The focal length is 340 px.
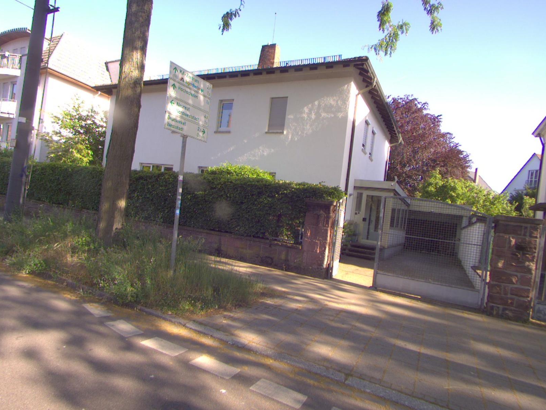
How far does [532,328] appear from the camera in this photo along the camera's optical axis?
233 inches

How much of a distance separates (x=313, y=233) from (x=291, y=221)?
634 mm

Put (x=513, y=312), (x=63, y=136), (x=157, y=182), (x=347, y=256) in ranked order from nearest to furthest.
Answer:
(x=513, y=312) → (x=157, y=182) → (x=347, y=256) → (x=63, y=136)

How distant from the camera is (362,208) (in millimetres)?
14641

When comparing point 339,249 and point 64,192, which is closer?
point 339,249

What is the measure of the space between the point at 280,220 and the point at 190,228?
2.66m

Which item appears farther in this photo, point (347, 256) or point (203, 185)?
point (347, 256)

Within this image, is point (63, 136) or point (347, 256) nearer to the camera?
point (347, 256)

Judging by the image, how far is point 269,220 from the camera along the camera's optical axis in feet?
28.3

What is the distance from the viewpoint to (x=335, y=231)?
7965 mm

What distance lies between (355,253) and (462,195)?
64.0ft

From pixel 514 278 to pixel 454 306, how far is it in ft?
3.89

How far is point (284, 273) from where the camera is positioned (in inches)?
310

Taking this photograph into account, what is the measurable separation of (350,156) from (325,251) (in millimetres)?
6725

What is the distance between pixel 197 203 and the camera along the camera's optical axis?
9.53 m

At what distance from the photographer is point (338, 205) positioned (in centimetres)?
807

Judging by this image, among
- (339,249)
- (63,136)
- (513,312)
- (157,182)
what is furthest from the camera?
(63,136)

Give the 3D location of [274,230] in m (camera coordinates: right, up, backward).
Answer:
(0.03, -0.63, -8.52)

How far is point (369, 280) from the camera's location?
8.60m

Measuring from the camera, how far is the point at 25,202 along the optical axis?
28.2 ft

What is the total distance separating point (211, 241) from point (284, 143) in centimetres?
630

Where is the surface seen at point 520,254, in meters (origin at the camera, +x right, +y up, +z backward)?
(4.48, -0.87, -6.23)

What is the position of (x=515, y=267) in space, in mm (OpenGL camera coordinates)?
(4402, -1094, -6236)
